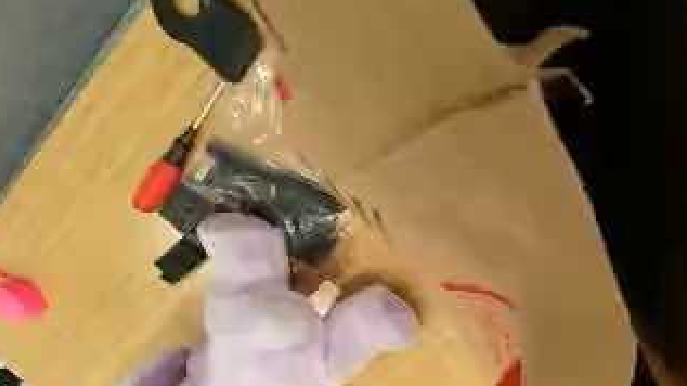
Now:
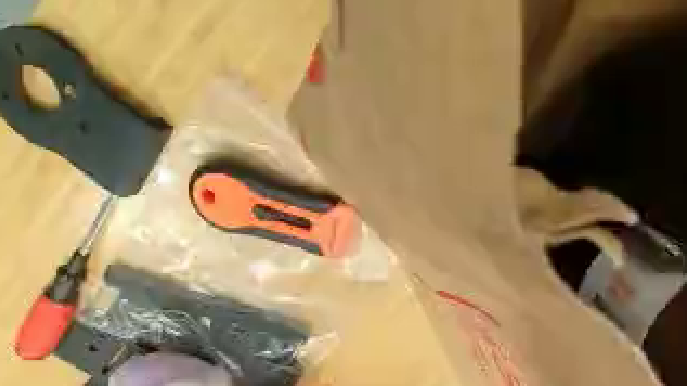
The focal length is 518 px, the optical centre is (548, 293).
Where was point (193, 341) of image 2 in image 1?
[262, 203]
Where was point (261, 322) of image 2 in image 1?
[313, 191]
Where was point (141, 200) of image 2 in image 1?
[242, 86]
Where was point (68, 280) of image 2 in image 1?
[181, 149]
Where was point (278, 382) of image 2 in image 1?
[320, 245]
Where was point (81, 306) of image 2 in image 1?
[186, 171]
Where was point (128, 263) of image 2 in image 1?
[225, 137]
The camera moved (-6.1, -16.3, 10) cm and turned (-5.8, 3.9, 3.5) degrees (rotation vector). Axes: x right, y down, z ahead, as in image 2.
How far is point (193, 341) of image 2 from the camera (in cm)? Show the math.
In image 1: (262, 203)
Lens distortion: small
Without the rotation = (262, 203) rotated by (5.8, -3.9, -3.5) degrees = (200, 163)
Parallax in y = 163 - 341 = -178 px
Pixels from centre = 163 - 293 = -130 px
Depth = (focal length * move down - pixels from centre * move ahead) / parallax = (518 * (-16.3) - (-130) * 10) / (-178) = (-8443.4 - (-1300)) / (-178) = -7143.4 / (-178) = 40.1 cm
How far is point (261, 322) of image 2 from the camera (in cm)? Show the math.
In image 1: (313, 191)
Lens distortion: small
Without the rotation = (313, 191) rotated by (5.8, -3.9, -3.5) degrees = (255, 147)
Parallax in y = 147 - 322 = -175 px
Pixels from centre = 147 - 293 = -146 px
Depth = (focal length * move down - pixels from centre * move ahead) / parallax = (518 * (-16.3) - (-146) * 10) / (-175) = (-8443.4 - (-1460)) / (-175) = -6983.4 / (-175) = 39.9 cm
